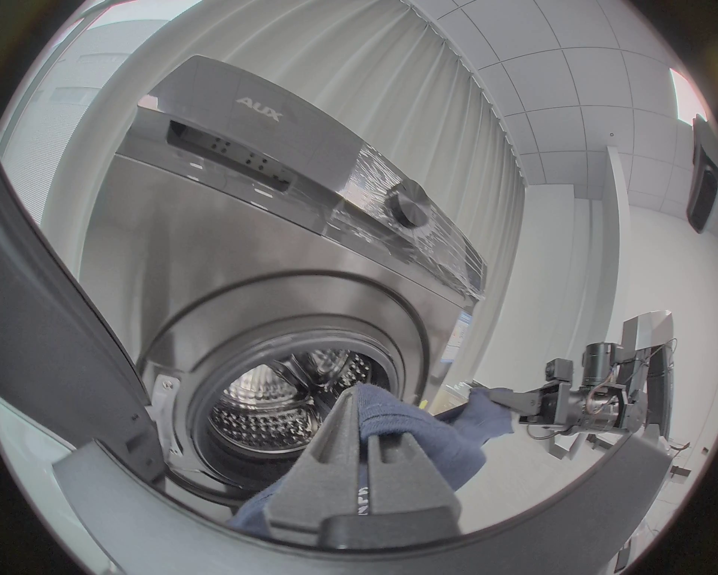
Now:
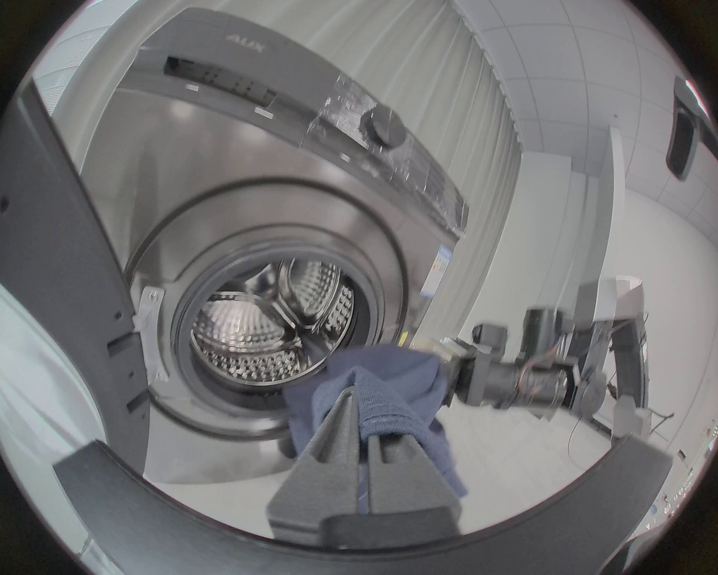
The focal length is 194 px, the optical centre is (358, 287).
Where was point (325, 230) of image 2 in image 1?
[347, 317]
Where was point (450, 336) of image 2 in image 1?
[465, 380]
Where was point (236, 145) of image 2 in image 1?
[254, 235]
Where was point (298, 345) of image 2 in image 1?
[310, 403]
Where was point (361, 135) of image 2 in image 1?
[386, 216]
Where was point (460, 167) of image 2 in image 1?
[468, 213]
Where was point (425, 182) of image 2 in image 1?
[447, 254]
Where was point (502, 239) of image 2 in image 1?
[513, 277]
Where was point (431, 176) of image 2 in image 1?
[453, 246]
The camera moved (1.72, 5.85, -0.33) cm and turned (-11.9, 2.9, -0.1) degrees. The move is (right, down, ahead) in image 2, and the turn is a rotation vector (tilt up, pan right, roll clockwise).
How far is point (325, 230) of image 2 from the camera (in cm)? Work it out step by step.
Match in image 1: (347, 317)
Lens distortion: small
Without the rotation = (347, 317) rotated by (11.9, -2.9, 0.1) degrees = (337, 276)
Shift in y = 276 - 230 = 46 px
Pixels from centre = 276 - 287 = -11 px
Depth = (focal length * move down - pixels from centre * move ahead) / shift = (194 * 5.85 - (-11) * (-0.33)) / 46 = (1134.9 - 3.63) / 46 = 1131.27 / 46 = 24.6 cm
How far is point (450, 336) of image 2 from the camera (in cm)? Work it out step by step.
Match in image 1: (465, 380)
Lens distortion: too large to triangulate
Estimated depth ≈ 224.0 cm
